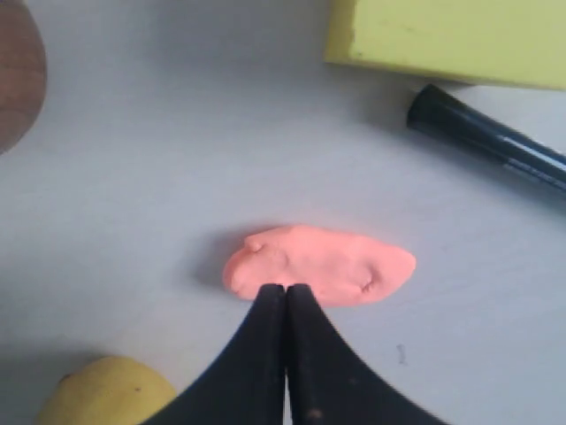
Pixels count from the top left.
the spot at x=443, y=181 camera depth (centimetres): 17.6
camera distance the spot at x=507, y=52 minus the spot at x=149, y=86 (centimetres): -5.9
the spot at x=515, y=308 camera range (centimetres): 19.1
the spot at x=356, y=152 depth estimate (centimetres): 17.2
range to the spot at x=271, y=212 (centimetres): 17.8
